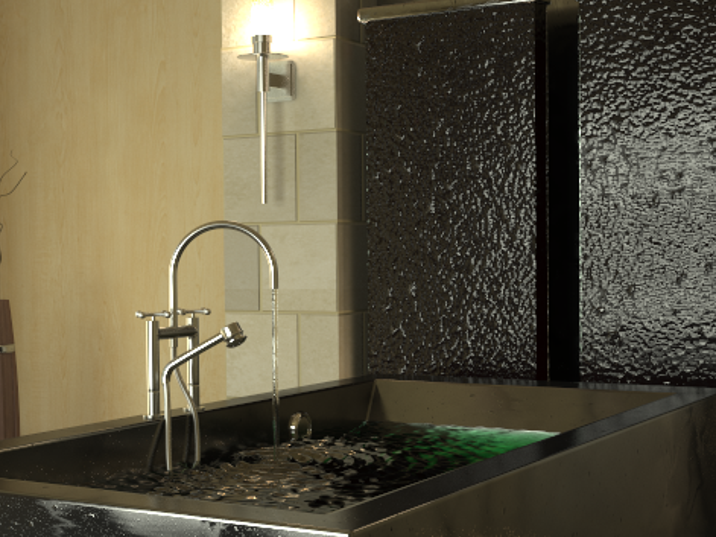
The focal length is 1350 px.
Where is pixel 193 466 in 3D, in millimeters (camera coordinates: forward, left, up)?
(3134, 385, -464)

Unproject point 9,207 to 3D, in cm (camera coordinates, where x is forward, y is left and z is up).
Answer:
(568, 149, 26)

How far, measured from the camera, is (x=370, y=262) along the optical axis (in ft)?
14.9

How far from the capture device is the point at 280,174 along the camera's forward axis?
4.66 m

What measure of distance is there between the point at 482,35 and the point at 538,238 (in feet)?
2.17

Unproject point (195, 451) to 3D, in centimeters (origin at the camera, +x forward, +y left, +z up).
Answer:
(317, 39, -43)

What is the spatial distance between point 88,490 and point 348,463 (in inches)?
43.6

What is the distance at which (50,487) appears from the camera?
7.12ft

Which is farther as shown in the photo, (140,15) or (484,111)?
(140,15)

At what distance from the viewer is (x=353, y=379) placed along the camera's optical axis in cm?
402

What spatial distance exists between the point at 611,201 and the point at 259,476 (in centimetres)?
167

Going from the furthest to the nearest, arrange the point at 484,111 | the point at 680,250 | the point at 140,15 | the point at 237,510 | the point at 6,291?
the point at 6,291
the point at 140,15
the point at 484,111
the point at 680,250
the point at 237,510

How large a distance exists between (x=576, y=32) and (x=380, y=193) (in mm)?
816

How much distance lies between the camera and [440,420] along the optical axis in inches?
152

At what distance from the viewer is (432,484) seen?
2213 mm

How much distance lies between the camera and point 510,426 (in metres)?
3.76

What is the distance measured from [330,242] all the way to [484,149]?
62cm

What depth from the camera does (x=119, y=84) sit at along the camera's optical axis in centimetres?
540

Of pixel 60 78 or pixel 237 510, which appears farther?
pixel 60 78

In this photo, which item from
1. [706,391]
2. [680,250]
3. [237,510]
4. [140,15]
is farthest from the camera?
[140,15]

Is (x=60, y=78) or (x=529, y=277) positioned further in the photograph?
(x=60, y=78)

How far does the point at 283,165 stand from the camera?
466cm

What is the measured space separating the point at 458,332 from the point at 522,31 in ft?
3.16
